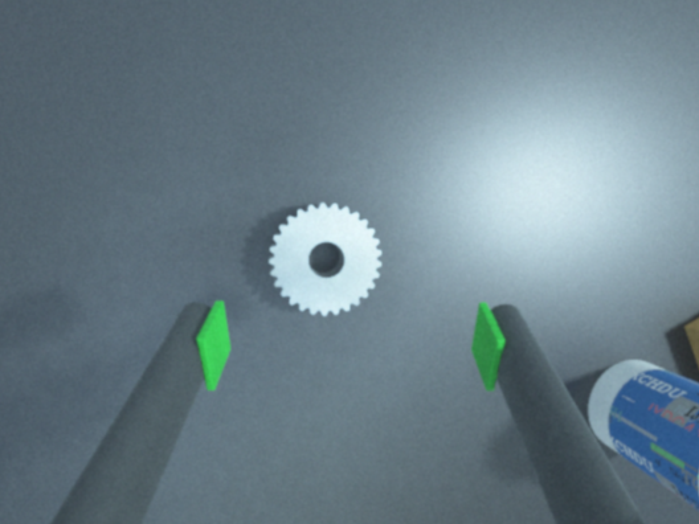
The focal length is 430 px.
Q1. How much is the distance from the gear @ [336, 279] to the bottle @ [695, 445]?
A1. roughly 6.6in

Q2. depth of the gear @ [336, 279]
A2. roughly 7.6in

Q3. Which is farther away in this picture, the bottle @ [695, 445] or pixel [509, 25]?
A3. pixel [509, 25]

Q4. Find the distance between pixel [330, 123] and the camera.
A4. roughly 7.9in

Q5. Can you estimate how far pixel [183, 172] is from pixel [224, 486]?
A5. roughly 5.9in

